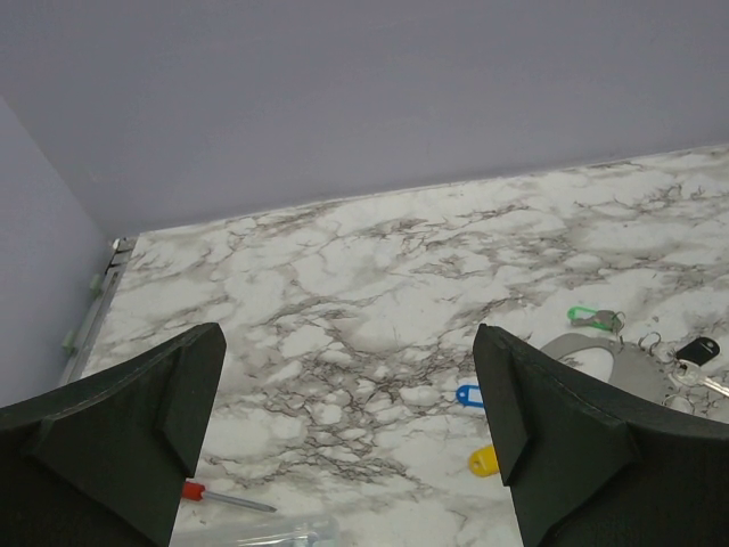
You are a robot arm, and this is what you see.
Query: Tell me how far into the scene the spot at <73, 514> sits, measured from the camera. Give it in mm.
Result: 75 mm
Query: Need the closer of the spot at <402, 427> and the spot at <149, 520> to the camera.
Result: the spot at <149, 520>
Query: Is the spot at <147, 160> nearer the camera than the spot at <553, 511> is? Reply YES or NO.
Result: NO
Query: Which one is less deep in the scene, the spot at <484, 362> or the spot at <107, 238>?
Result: the spot at <484, 362>
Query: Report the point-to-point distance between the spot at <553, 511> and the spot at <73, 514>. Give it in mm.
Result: 90 mm
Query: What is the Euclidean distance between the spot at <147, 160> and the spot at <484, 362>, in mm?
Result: 612 mm
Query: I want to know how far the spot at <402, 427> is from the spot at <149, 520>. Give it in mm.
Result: 342 mm
